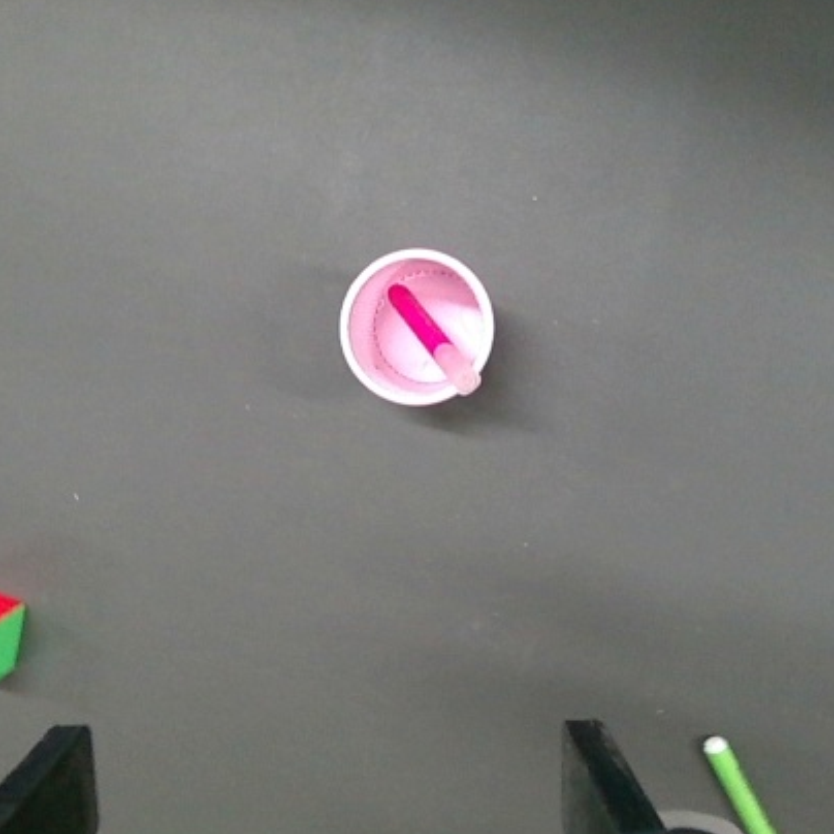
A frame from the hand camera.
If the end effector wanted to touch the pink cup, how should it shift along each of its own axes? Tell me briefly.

Move the gripper 1.3cm right, 10.8cm up and 39.2cm forward.

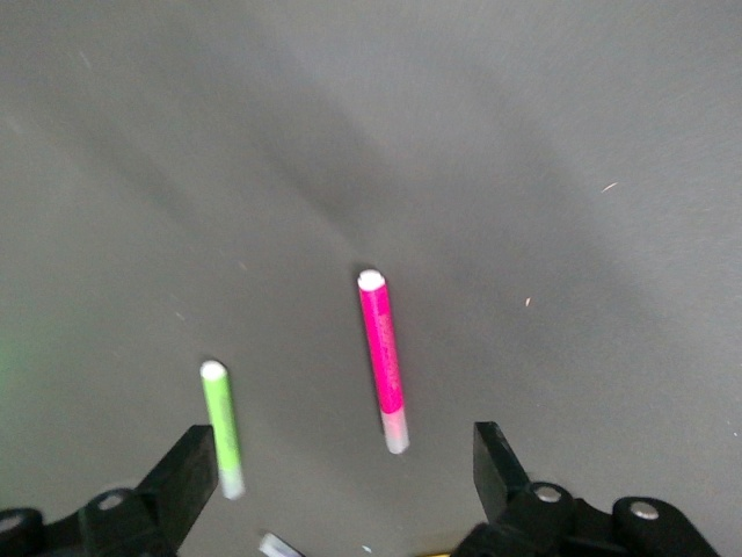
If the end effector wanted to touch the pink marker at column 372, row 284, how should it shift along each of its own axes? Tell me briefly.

Move the gripper 0.9cm right, 5.3cm up and 9.6cm forward.

